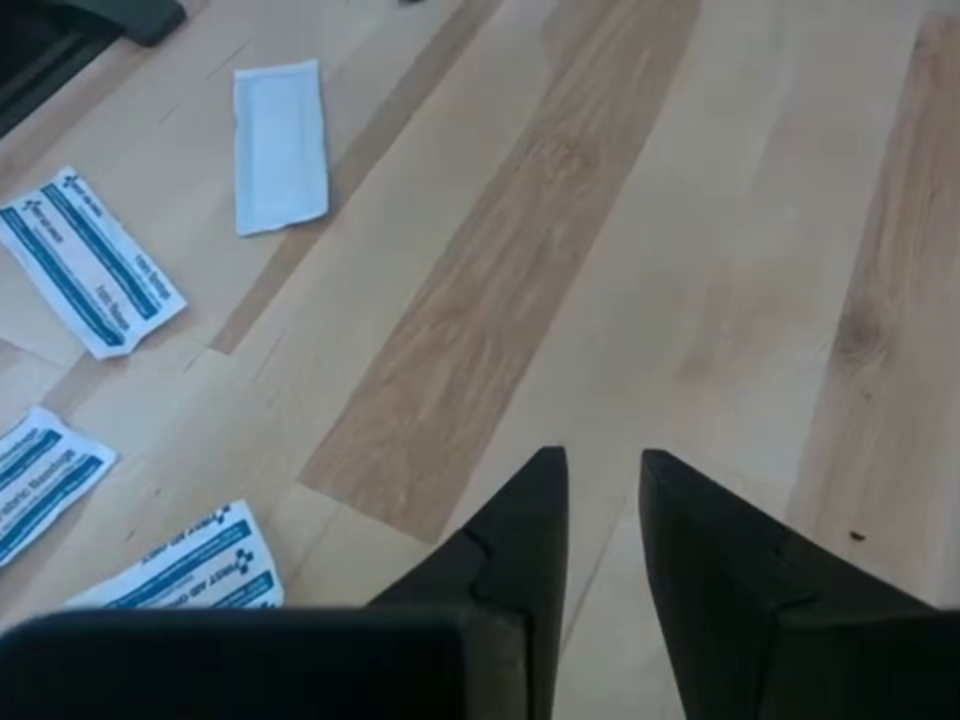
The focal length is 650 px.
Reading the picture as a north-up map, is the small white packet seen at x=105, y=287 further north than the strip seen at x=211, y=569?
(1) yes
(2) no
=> (1) yes
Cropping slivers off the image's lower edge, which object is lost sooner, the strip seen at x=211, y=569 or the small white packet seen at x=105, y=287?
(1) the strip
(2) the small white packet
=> (1) the strip
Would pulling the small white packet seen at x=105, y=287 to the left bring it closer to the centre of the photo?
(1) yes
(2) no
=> (2) no
